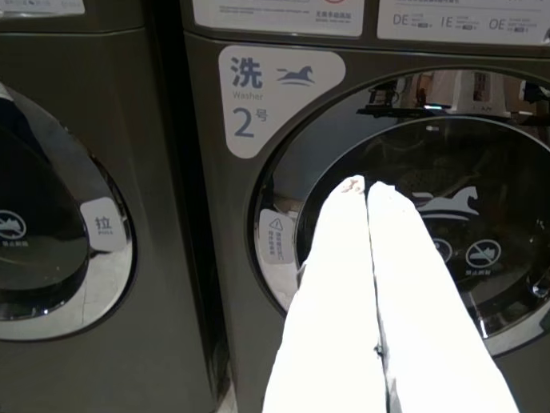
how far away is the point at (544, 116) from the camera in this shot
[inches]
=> Roughly 24.4 inches from the viewpoint.
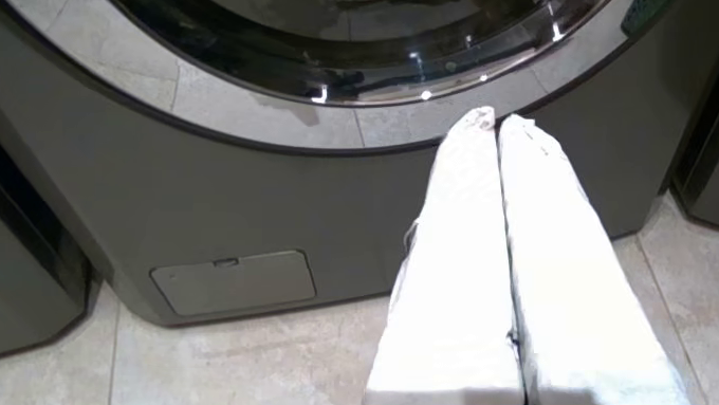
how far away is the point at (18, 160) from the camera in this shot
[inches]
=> Roughly 23.8 inches from the viewpoint.
